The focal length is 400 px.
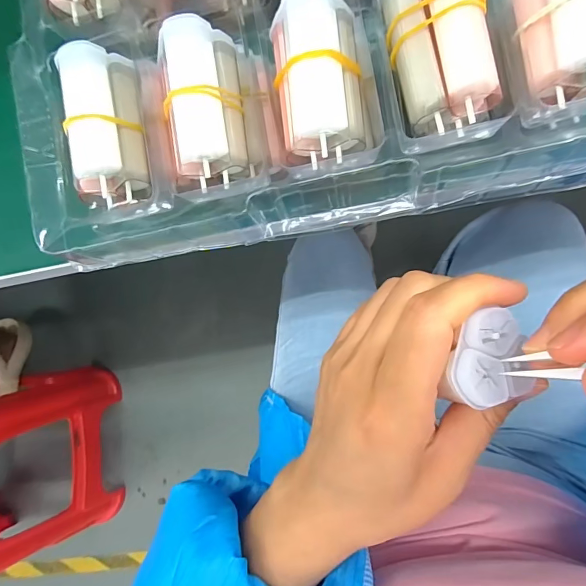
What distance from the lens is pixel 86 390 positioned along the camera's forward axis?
86.7cm

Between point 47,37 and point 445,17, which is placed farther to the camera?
point 47,37

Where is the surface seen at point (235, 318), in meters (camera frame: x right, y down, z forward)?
(-0.145, 0.065, 1.008)

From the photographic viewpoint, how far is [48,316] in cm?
98.5

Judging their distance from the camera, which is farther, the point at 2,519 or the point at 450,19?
the point at 2,519

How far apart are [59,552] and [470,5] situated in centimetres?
121.5

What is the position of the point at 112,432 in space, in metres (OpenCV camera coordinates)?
(-0.408, 0.318, 0.897)

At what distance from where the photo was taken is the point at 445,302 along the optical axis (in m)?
0.138

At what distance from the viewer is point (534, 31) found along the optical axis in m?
0.164

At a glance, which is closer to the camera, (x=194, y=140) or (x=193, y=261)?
(x=194, y=140)

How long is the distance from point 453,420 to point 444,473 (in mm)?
21

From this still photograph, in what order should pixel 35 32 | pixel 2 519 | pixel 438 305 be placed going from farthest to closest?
pixel 2 519 → pixel 35 32 → pixel 438 305

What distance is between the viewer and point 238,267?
99.4 cm

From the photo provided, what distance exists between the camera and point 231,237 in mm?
226

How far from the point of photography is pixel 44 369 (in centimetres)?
96.0

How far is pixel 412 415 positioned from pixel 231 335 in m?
0.896

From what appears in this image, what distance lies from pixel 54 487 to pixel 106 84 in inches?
40.64

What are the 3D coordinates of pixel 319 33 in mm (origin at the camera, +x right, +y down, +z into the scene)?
(12, -110, 171)

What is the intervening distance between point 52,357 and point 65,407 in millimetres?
228

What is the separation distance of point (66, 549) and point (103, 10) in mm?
1125

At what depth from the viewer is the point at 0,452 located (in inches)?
36.48

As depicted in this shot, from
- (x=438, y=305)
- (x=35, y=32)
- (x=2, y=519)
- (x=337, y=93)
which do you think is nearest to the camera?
(x=438, y=305)

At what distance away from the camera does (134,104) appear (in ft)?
0.648
